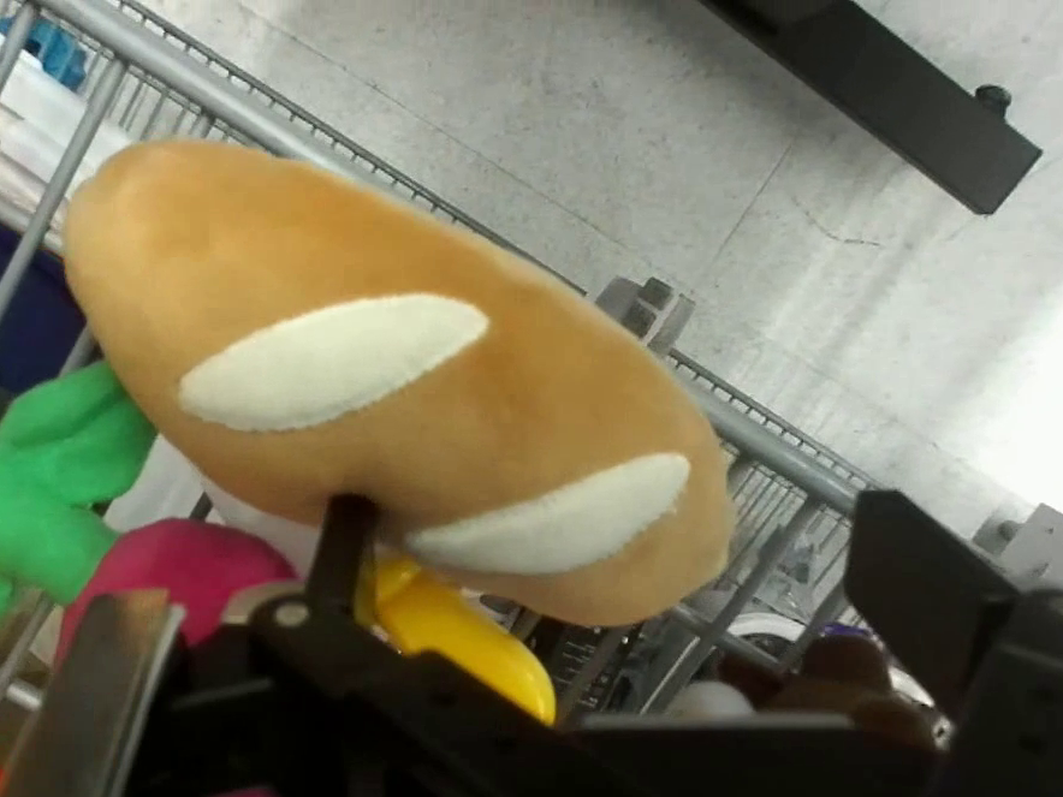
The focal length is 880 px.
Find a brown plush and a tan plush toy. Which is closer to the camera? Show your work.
Brown plush: pixel (841, 683), depth ≈ 18.9 cm
Tan plush toy: pixel (355, 356), depth ≈ 14.1 cm
Comparison: 14.1 < 18.9
Closer to the camera: tan plush toy
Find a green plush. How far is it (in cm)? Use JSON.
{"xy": [7, 491], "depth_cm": 18.3}
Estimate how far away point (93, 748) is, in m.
0.089
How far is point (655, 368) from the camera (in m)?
0.163
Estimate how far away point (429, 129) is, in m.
0.884
